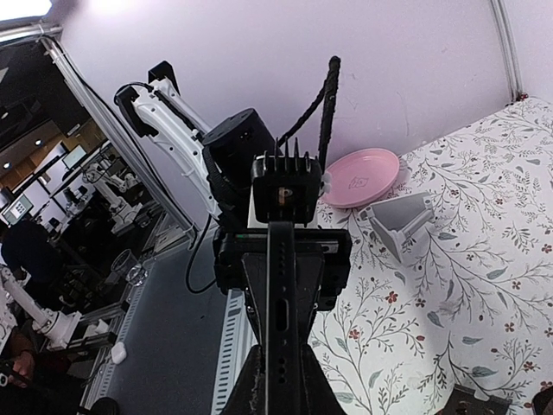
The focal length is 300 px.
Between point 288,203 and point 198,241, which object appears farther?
point 198,241

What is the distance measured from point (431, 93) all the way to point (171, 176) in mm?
714

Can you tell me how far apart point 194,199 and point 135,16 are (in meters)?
0.509

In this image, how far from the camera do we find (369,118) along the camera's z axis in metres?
0.673

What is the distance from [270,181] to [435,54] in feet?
2.204

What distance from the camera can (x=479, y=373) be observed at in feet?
0.802

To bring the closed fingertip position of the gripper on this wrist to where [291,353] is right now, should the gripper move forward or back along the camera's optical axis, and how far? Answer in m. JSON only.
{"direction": "back", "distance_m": 0.017}

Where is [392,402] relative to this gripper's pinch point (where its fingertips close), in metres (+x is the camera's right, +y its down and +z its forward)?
(0.135, 0.181, 0.184)

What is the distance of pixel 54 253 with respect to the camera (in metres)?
2.350

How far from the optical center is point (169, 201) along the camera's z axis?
0.799 meters

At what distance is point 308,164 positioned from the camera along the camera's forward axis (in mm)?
141

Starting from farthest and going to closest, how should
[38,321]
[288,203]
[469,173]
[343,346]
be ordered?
[38,321], [469,173], [343,346], [288,203]

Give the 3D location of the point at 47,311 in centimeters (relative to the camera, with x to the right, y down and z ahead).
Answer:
(-82.3, 37.9, 78.3)

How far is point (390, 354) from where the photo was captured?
330 mm

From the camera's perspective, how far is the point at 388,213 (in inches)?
18.17

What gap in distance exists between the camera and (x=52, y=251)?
7.641ft

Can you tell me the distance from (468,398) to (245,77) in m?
0.690

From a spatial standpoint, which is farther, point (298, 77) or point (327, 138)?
point (298, 77)

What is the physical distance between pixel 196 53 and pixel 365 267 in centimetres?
56.5

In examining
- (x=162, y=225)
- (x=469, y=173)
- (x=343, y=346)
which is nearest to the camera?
(x=343, y=346)

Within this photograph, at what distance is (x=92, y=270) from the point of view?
2.937m

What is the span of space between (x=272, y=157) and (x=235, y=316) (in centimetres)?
45.3

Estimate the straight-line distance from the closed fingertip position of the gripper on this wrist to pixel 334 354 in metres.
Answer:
0.328

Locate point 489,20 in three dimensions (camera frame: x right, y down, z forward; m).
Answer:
(0.531, -0.465, 0.502)

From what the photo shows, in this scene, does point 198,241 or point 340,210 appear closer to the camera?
point 340,210

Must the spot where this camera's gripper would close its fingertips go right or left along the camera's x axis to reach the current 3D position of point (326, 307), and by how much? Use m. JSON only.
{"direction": "right", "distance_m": 0.038}

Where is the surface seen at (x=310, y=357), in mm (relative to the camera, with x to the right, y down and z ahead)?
(10, 46, 81)
